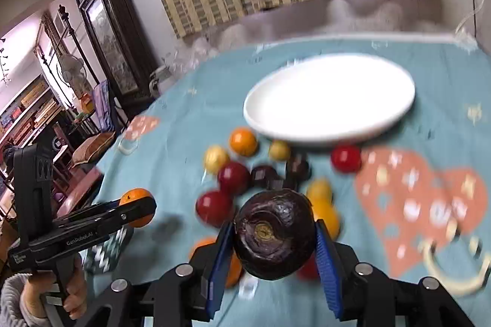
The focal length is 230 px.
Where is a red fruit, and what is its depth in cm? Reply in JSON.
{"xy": [214, 210], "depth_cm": 21.9}
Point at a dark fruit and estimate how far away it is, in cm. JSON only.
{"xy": [275, 228], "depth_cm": 10.6}
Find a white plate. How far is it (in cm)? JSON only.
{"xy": [333, 98], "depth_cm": 34.0}
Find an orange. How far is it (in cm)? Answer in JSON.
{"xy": [133, 194], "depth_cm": 21.6}
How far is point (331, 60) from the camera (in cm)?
39.3
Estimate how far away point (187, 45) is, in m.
1.312
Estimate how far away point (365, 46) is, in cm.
47.4
